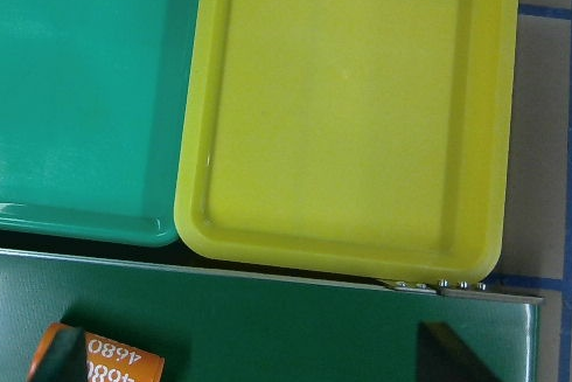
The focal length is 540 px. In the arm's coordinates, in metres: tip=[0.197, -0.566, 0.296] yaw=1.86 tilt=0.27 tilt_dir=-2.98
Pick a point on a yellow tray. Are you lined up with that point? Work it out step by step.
Yellow tray: at (347, 138)
Spot straight below the gripper: (216, 273)
Error right in the picture ≈ 0.116 m
Error up in the picture ≈ 0.105 m
Picture right, in the arm's axes = (cos(yaw), sin(yaw)) = (cos(1.86), sin(1.86)) = (-0.285, 0.958)
Picture up, in the arm's axes = (-sin(yaw), cos(yaw)) = (-0.958, -0.285)
Move = error right × picture right + error up × picture up = 0.116 × (-0.285, 0.958) + 0.105 × (-0.958, -0.285) = (-0.134, 0.081) m
Target = tip + move = (0.197, -0.566) + (-0.134, 0.081) = (0.063, -0.485) m
Length of the move = √((-0.134)² + 0.081²) = 0.157 m
Lined up (within 0.02 m)? 0.157 ≥ 0.02, so no
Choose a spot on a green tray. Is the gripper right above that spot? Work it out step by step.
Green tray: at (35, 112)
Spot straight below the gripper: (216, 273)
Error right in the picture ≈ -0.147 m
Error up in the picture ≈ 0.130 m
Picture right, in the arm's axes = (cos(yaw), sin(yaw)) = (cos(1.86), sin(1.86)) = (-0.285, 0.958)
Picture up, in the arm's axes = (-sin(yaw), cos(yaw)) = (-0.958, -0.285)
Move = error right × picture right + error up × picture up = -0.147 × (-0.285, 0.958) + 0.130 × (-0.958, -0.285) = (-0.083, -0.178) m
Target = tip + move = (0.197, -0.566) + (-0.083, -0.178) = (0.114, -0.744) m
Length of the move = √((-0.083)² + (-0.178)²) = 0.196 m
Lined up (within 0.02 m)? 0.196 ≥ 0.02, so no
